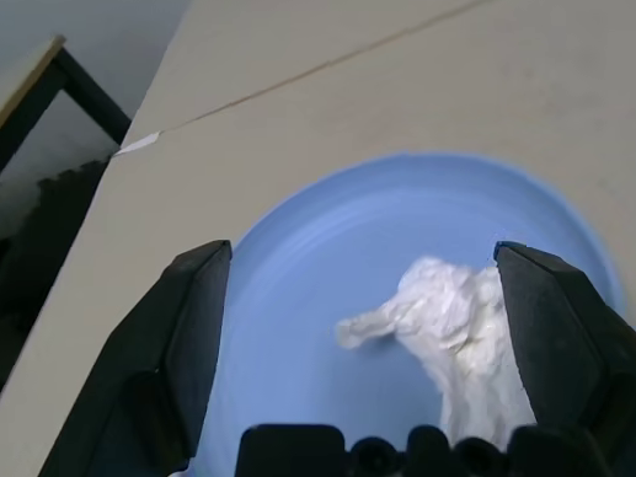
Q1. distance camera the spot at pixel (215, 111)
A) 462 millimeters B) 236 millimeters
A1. A

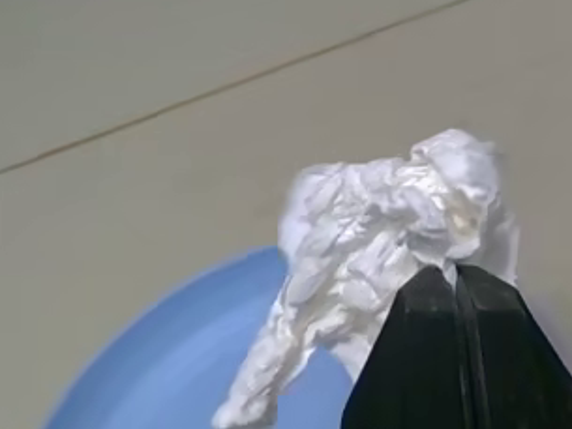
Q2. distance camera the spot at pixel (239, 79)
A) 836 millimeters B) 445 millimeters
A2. B

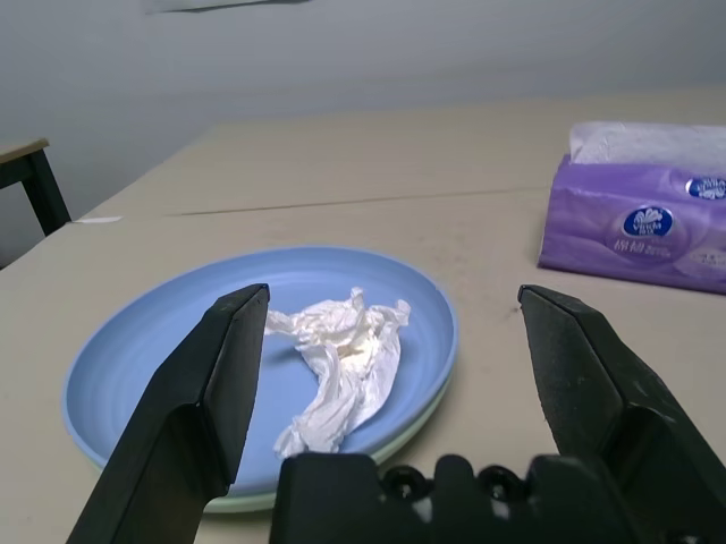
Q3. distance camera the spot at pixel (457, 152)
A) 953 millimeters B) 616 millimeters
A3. B

